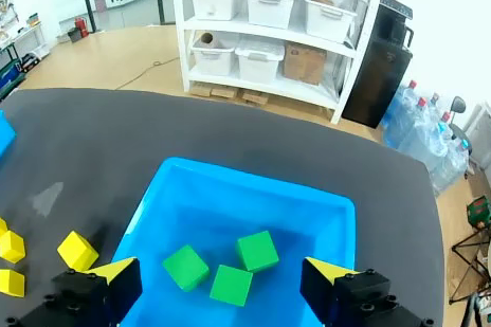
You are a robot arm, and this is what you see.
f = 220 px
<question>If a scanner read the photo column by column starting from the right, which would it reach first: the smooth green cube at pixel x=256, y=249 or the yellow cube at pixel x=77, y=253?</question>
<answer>the smooth green cube</answer>
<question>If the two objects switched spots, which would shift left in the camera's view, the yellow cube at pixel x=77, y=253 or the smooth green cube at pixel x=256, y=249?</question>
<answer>the smooth green cube</answer>
